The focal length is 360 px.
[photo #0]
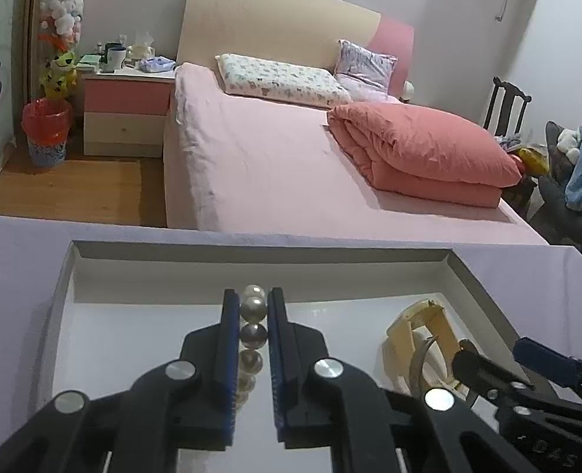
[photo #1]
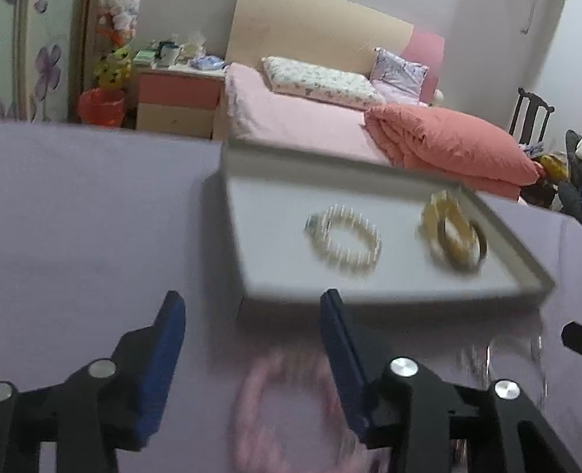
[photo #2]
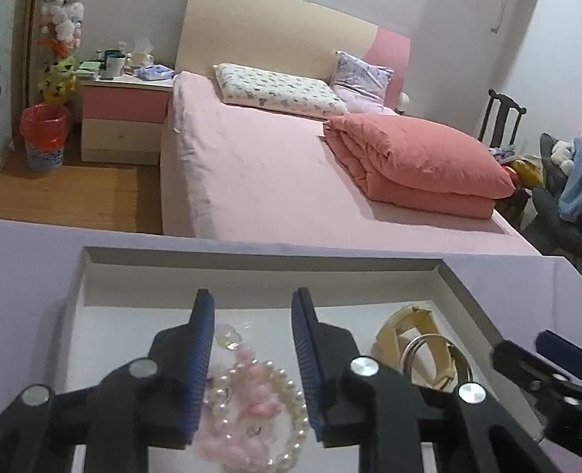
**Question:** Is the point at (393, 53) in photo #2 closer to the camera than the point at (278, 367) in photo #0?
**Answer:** No.

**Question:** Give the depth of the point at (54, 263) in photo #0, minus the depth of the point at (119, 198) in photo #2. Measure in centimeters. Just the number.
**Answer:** -126

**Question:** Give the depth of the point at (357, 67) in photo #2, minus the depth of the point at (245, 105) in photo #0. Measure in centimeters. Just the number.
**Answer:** 50

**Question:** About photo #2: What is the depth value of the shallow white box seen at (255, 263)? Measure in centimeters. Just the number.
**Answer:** 27

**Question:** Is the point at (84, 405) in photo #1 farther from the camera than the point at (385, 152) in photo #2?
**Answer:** No.

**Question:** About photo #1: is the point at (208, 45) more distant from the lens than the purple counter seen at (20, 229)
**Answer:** Yes.

